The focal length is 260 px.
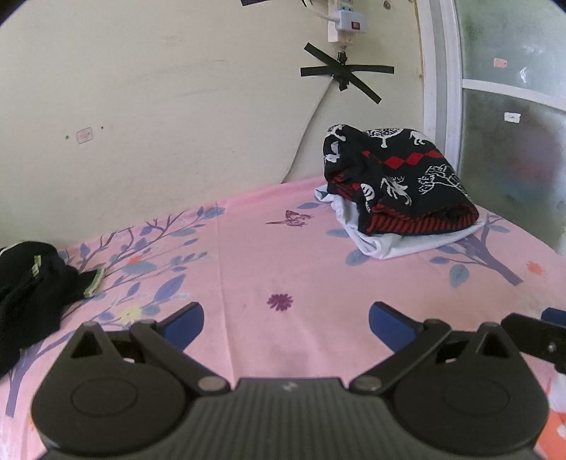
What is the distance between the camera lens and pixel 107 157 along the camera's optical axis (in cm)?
35.1

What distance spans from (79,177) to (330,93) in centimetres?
48.8

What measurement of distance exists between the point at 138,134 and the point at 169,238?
18.4 cm

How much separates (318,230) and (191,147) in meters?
0.26

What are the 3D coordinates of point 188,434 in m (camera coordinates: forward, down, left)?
(0.041, 0.040, 0.021)

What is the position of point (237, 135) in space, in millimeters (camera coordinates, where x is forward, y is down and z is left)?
(422, -186, 90)

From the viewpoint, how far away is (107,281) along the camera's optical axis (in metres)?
0.29

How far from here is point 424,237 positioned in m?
0.30

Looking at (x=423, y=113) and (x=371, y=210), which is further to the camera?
(x=423, y=113)

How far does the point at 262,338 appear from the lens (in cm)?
20.9

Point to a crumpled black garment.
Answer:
(32, 289)

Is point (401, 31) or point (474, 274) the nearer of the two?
point (474, 274)

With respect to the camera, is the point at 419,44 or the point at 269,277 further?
the point at 419,44

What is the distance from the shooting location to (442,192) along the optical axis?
28.6 centimetres

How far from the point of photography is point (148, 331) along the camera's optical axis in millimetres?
82

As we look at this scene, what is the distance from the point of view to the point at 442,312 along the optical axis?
0.21 meters

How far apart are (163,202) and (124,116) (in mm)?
173

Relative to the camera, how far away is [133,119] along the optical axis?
0.34 m

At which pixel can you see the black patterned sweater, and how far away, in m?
[399, 176], 0.341 m

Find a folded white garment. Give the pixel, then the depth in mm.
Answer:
(389,243), 283 mm
